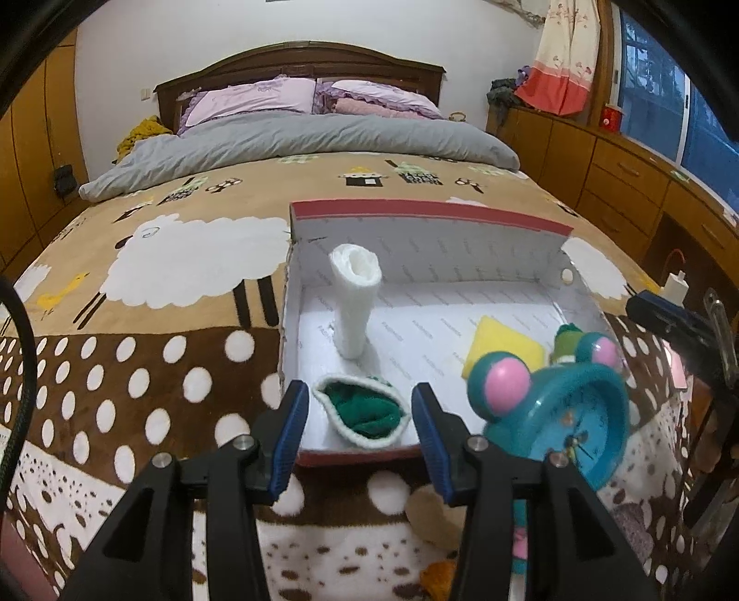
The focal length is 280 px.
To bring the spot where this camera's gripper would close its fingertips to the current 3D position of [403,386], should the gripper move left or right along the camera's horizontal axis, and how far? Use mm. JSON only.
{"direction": "right", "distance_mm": 34}

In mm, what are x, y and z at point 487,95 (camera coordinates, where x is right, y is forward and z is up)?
(1019, 1532, 1724)

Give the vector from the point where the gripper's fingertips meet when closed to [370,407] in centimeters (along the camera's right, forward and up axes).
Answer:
(0.7, 1.2, -1.3)

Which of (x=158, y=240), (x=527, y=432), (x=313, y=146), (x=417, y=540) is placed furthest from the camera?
(x=313, y=146)

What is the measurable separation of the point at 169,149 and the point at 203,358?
1.029 metres

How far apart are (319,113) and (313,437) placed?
151.4 centimetres

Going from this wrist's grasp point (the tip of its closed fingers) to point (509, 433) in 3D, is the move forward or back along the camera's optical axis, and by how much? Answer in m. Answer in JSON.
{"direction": "back", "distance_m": 0.026}

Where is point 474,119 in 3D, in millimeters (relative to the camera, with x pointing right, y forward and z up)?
(951, 1745, 1601)

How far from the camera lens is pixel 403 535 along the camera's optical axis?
0.433ft

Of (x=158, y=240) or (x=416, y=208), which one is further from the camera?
(x=158, y=240)

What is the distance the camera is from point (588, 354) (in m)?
0.127

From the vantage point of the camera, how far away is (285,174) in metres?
0.587

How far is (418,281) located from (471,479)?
225 mm

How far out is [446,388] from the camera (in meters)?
0.201

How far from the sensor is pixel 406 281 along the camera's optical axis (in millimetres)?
271

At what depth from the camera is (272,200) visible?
453 millimetres

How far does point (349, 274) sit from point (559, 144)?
6.114ft

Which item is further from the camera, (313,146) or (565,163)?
(565,163)

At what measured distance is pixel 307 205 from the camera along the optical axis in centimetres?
19.5

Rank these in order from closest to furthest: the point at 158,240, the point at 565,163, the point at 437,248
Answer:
the point at 437,248
the point at 158,240
the point at 565,163

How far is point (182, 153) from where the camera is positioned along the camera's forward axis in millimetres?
694

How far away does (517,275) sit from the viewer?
277mm

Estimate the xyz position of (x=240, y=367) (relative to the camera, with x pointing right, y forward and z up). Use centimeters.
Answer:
(-9.0, 20.2, -3.9)

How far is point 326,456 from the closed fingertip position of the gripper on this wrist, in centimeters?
4.1

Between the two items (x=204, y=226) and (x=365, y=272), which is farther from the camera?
(x=204, y=226)

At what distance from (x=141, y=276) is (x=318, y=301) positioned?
0.847 feet

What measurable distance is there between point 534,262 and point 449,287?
0.343ft
